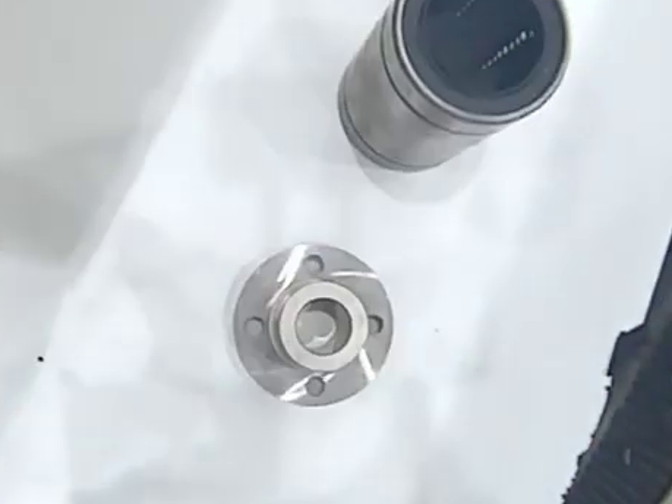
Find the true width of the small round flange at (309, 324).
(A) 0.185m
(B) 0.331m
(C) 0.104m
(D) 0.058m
(D)
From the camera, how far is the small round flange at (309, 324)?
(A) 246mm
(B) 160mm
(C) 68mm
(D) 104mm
(A)
